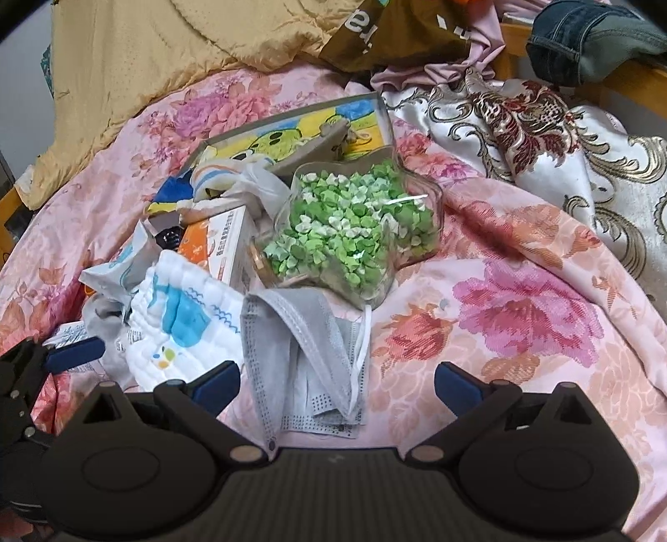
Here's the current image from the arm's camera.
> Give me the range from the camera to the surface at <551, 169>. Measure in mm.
The picture puts the surface at <551, 169> at a depth of 210 mm.
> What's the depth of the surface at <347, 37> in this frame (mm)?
The distance between the lens and the surface at <347, 37> is 473 mm.
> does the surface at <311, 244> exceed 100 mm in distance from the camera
Yes.
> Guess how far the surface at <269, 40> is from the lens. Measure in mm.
The surface at <269, 40> sits 491 mm from the camera.
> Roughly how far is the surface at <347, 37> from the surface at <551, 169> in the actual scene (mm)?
The direct distance between the surface at <347, 37> and the surface at <551, 169> works out to 511 mm.
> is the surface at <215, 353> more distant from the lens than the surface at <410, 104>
No.
